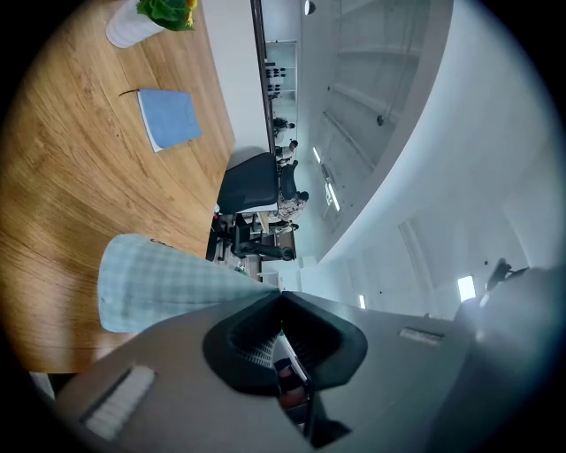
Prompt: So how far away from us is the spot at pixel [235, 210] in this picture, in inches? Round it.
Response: approx. 45 in

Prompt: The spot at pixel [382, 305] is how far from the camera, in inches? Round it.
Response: approx. 103 in

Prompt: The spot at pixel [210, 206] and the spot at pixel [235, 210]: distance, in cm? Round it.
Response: approx. 69 cm

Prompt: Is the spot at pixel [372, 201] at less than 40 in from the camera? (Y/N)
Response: N

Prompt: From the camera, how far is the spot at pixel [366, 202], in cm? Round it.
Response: approx. 158 cm

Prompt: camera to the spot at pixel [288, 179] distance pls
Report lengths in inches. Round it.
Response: approx. 38 in

